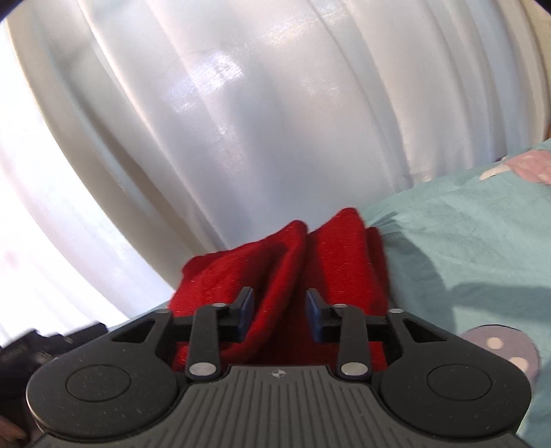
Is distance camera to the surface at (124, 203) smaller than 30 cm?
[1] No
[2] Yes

1

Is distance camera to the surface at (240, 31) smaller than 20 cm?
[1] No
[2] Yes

1

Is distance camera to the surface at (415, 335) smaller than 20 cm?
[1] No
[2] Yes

2

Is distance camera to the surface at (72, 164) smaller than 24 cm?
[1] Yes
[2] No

2

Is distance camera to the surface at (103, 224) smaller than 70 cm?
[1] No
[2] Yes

2

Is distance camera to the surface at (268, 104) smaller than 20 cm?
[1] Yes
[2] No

2

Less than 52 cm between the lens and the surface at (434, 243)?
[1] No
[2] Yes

2

